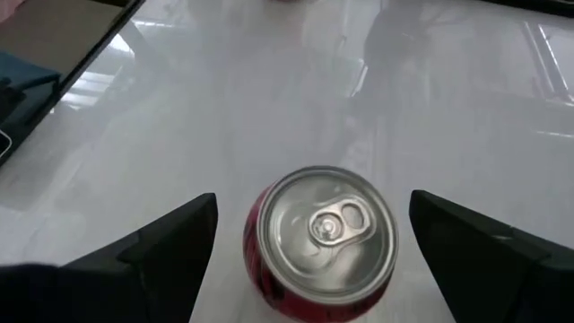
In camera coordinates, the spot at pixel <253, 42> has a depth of 35.6 cm.
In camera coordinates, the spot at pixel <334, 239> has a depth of 11.4 cm.
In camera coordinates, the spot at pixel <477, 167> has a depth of 28.4 cm.
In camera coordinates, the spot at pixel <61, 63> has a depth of 31.6 cm.
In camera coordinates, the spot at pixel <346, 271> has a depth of 10.8 cm.
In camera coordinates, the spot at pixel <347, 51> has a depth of 36.0 cm.
